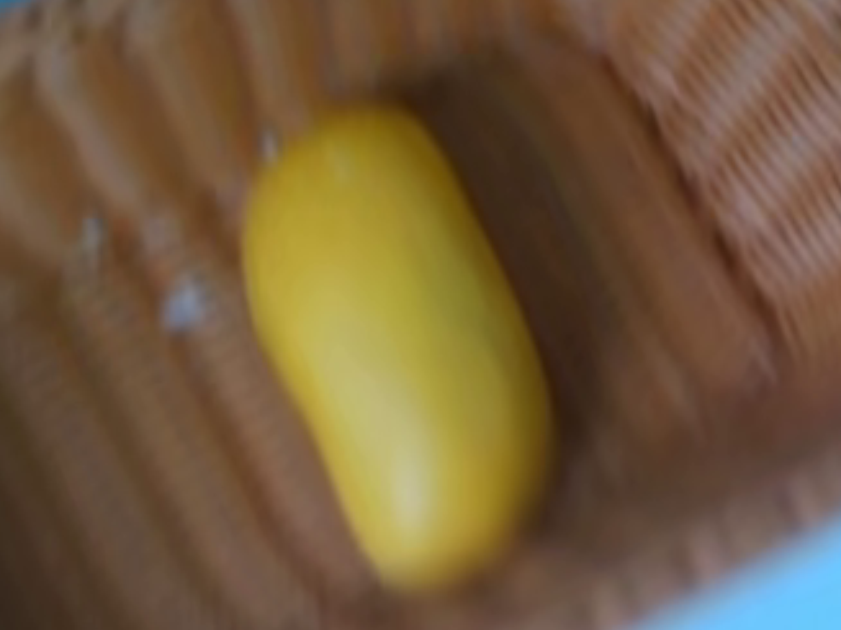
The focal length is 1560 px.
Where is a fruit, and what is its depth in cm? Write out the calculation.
Location: (394, 343)
Opposite edges: (301, 138), (501, 555)
Span in the image = √((501 - 301)² + (555 - 138)²) = 462 px
Real span ≈ 11.9 cm
Distance from the camera = focal length × real span / span in the image = 1560 × 11.9 / 462 = 40.2 cm
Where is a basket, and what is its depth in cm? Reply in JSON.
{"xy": [793, 163], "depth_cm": 39.3}
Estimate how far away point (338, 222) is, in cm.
39.0
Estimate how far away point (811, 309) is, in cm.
40.8
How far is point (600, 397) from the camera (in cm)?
42.2
